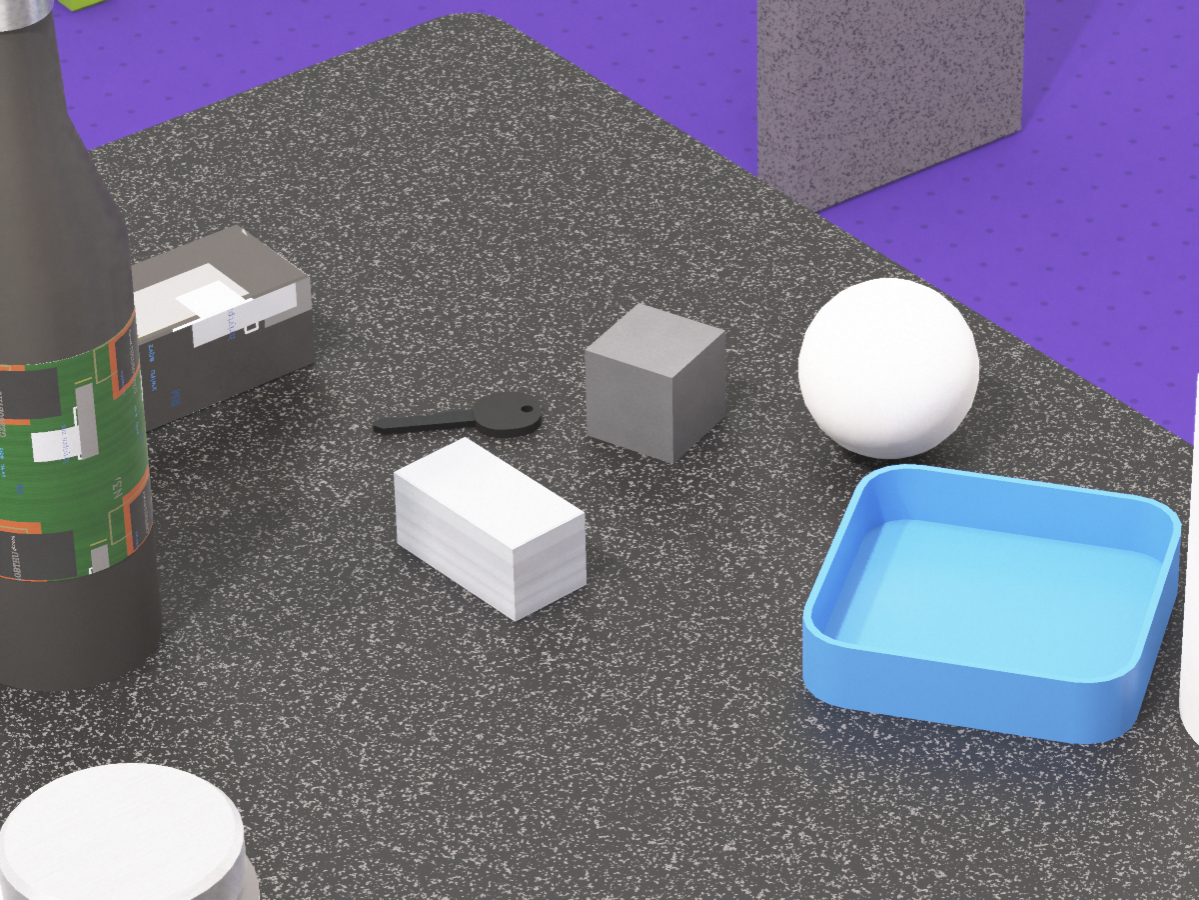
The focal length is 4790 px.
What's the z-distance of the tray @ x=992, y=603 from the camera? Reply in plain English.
Close to 1.44 meters.
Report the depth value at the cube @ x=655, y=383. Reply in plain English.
The depth is 1.50 meters.
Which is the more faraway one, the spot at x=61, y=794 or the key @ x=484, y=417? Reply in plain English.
The key @ x=484, y=417 is further away.
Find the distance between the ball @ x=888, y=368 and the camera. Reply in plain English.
It's 1.48 meters away.
